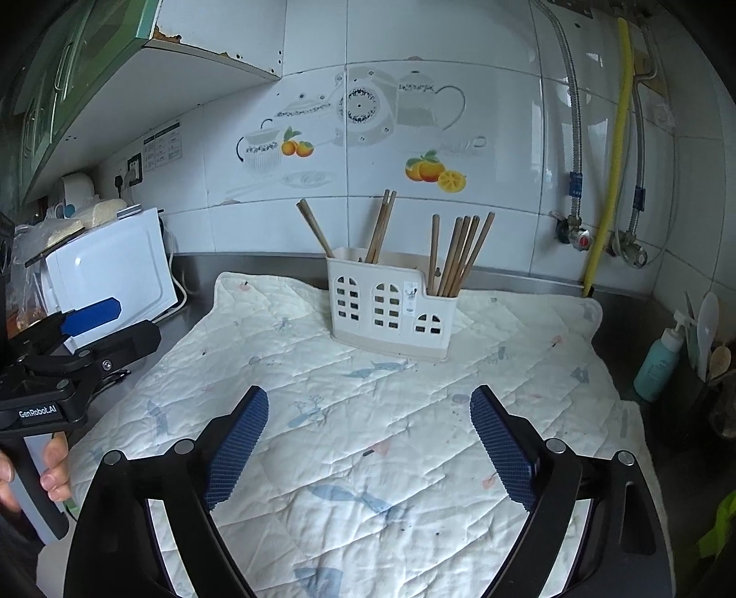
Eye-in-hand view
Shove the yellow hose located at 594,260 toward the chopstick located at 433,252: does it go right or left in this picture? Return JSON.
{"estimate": "left"}
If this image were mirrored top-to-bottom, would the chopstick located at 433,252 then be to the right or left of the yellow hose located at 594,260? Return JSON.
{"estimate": "left"}
